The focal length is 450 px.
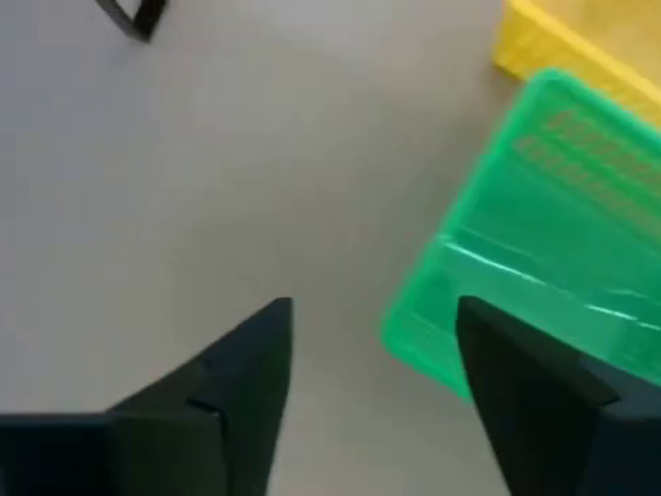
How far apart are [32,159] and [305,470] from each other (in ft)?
0.653

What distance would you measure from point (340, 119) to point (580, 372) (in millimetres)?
176

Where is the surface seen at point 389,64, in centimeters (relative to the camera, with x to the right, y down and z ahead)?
(2.9, -9.1, 22.1)

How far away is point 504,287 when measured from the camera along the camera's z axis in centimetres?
21.4

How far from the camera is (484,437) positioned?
0.215m

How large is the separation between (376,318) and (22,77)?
0.207 m

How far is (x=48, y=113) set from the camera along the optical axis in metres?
0.220

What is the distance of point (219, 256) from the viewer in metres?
0.218

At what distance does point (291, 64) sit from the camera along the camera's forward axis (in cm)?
22.1

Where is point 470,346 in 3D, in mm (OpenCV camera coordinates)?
(31, 22, 99)

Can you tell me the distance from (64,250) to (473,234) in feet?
0.645

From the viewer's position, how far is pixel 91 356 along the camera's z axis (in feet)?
0.710

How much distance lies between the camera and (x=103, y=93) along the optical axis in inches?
8.68

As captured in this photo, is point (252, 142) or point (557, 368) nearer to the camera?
point (557, 368)

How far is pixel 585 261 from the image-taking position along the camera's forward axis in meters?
0.212

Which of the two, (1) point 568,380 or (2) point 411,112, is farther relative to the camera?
(2) point 411,112

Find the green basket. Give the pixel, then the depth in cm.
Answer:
(595, 276), 21.2 cm

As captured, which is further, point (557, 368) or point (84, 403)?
point (84, 403)
